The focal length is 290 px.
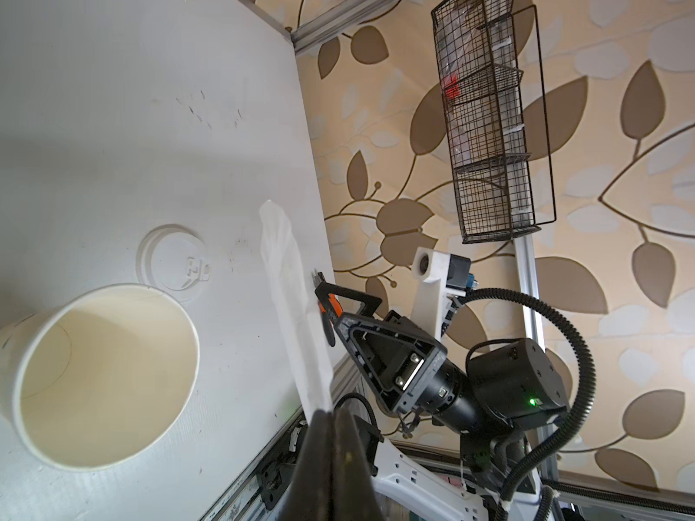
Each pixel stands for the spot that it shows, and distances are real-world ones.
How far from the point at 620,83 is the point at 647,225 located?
0.734ft

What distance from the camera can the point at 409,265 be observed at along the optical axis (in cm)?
70.5

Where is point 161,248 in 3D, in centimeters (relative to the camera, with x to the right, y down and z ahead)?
(-21.9, -1.4, 33.0)

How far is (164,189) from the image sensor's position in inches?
13.59

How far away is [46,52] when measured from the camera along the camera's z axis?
0.255 meters

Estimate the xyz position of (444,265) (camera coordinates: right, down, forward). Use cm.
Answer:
(9.4, 0.4, 29.3)

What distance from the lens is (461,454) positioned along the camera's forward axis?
12.23 inches

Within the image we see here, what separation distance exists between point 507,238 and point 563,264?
128 millimetres

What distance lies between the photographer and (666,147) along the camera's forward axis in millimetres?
491

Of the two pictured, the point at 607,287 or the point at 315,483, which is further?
the point at 607,287

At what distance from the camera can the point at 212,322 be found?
38.9 centimetres

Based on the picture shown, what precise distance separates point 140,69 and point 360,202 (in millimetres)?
488

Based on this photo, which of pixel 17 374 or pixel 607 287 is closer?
pixel 17 374

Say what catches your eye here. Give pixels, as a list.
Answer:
- paper (291, 288)

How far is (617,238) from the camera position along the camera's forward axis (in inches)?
21.06

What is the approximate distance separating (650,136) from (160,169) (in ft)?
2.424

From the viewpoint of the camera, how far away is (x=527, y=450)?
11.91 inches

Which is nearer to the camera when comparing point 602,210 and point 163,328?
point 163,328
